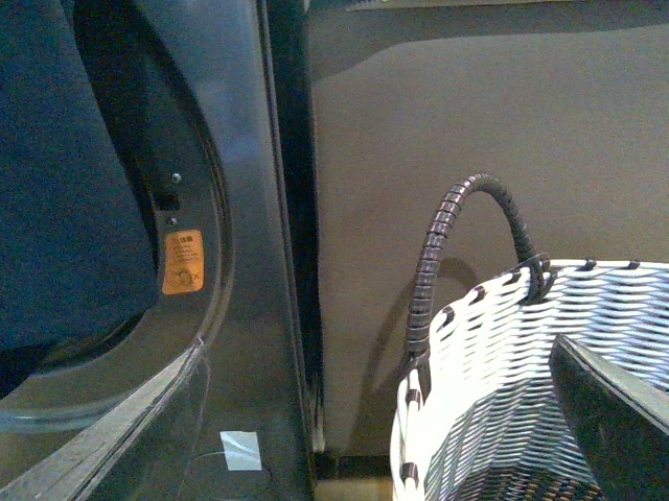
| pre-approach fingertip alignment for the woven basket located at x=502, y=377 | right: 13.4 cm, then down: 19.8 cm |
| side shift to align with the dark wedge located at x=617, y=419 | right: 4.6 cm |
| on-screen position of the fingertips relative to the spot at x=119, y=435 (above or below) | above |
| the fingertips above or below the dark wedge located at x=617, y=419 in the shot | above |
